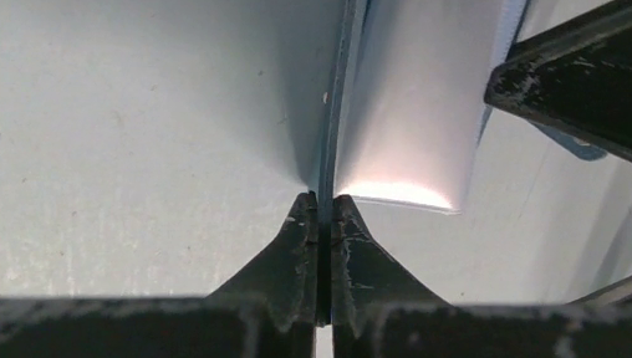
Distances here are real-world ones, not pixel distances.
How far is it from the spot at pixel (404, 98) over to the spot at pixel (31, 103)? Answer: About 0.115m.
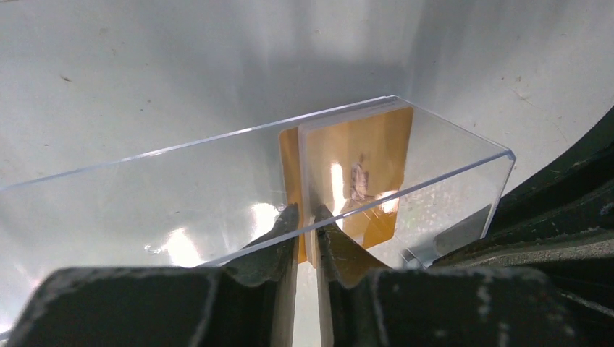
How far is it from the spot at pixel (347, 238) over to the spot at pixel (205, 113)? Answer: About 0.081m.
